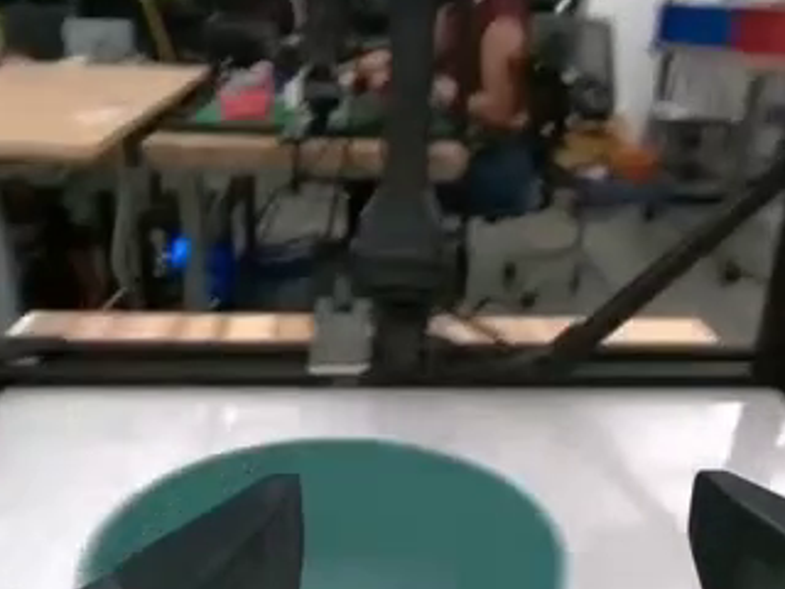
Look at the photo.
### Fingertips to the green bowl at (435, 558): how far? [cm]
Looks like 21.2 centimetres.

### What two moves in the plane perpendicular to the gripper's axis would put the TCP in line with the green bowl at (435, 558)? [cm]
Move 0.7 centimetres to the left and 12.1 centimetres down.

